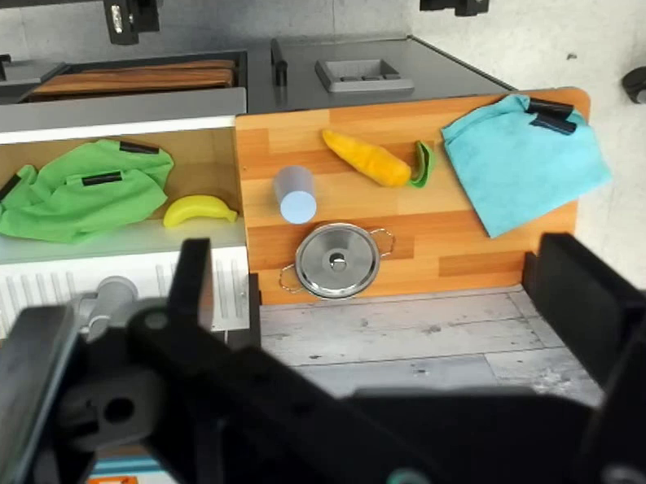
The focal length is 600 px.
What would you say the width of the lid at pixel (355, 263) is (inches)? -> 3.7 in.
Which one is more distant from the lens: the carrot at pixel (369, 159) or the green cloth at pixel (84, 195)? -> The green cloth.
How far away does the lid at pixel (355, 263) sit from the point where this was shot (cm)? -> 70.9 cm.
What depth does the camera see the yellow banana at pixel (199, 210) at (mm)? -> 805 mm.
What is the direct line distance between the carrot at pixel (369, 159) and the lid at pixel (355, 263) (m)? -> 0.131 m.
